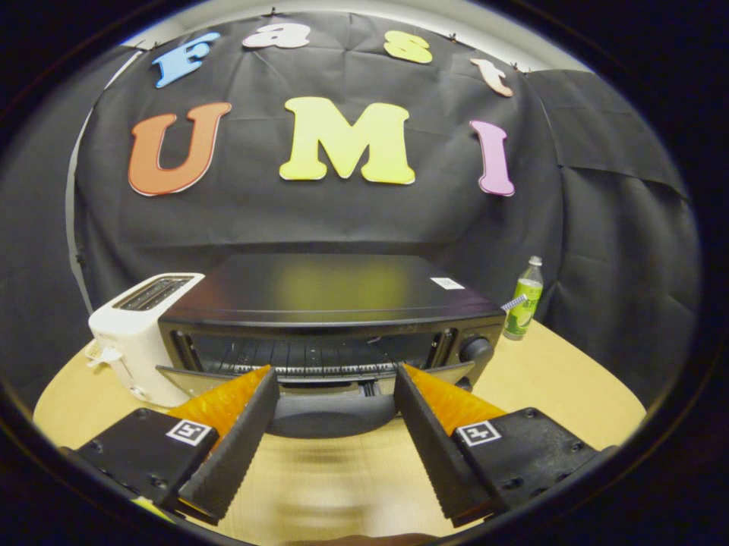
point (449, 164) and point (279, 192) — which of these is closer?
point (279, 192)

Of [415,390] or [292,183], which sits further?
[292,183]

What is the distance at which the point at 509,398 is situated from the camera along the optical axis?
29.1 centimetres

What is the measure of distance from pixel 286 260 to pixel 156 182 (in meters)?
0.494

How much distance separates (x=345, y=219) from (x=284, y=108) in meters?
0.412

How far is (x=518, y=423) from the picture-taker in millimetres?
63

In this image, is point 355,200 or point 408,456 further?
point 355,200

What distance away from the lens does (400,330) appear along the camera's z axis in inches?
7.49

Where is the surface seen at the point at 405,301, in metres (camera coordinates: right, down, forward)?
(0.039, 0.030, 0.228)

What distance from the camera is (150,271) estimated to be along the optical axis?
469 mm

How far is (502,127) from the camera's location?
663 mm

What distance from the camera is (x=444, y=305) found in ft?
0.728

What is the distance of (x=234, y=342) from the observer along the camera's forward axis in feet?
1.015

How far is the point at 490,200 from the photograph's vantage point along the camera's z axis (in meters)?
0.686

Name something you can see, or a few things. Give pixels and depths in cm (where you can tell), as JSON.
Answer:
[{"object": "bottle", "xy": [524, 307], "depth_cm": 44.8}, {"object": "oven", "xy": [334, 318], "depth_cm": 18.8}, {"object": "toaster", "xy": [141, 334], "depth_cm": 16.9}, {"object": "rack", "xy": [320, 356]}, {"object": "table", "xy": [555, 394]}]

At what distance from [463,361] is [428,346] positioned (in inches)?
1.59

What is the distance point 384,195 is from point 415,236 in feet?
0.480

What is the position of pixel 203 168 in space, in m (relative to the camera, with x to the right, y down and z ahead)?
(-0.385, -0.304, 0.469)
